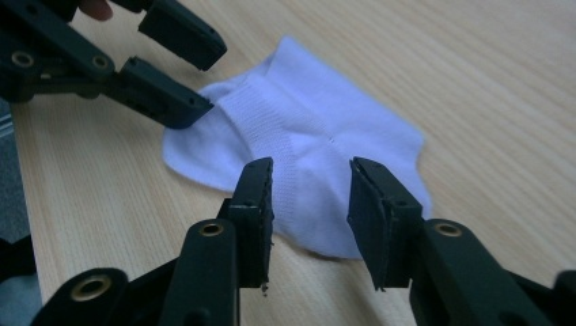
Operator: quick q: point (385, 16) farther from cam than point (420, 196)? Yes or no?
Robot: Yes
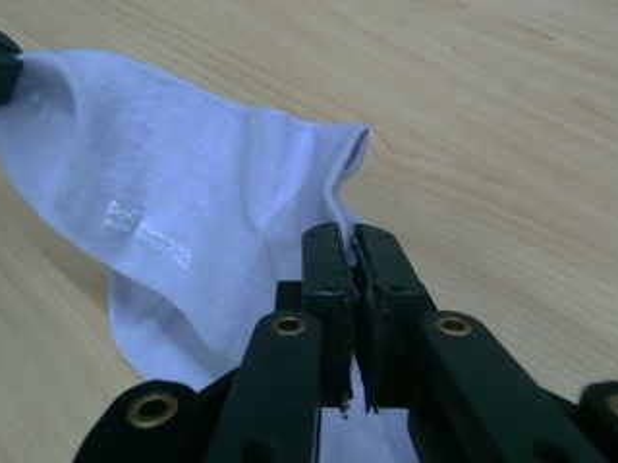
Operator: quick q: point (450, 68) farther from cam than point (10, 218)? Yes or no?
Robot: Yes
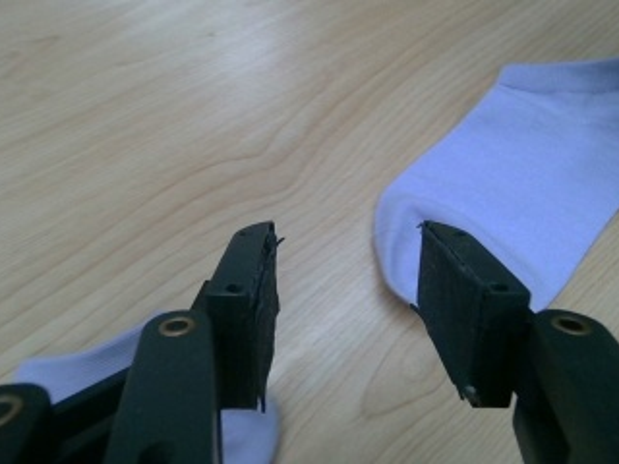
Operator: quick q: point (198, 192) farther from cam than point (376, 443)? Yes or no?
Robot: Yes
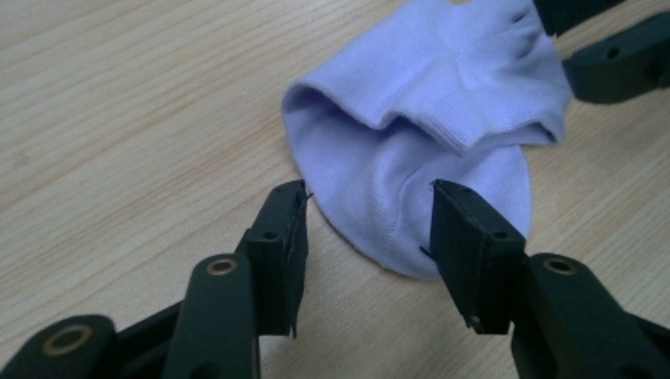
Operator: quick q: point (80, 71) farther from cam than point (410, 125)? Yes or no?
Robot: Yes
